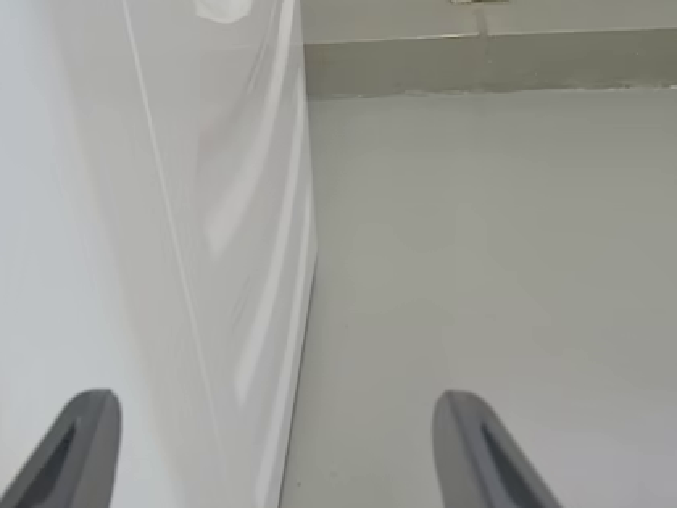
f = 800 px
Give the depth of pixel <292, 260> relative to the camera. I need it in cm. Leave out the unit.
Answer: 60.2
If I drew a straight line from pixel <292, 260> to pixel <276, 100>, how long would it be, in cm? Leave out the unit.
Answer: 12.9
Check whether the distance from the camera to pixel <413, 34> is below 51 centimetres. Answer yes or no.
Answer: no
